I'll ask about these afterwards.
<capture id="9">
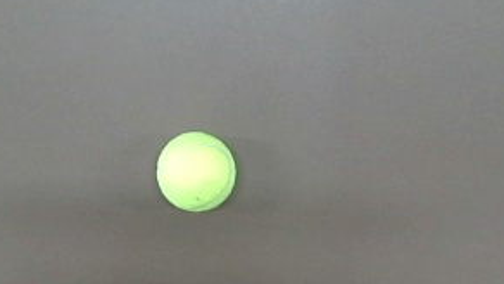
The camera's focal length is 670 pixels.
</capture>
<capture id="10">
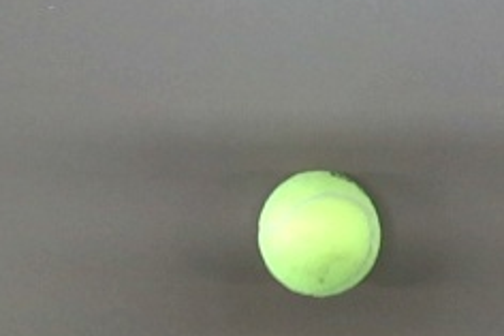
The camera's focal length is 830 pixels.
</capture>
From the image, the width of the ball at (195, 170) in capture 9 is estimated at 67 mm.
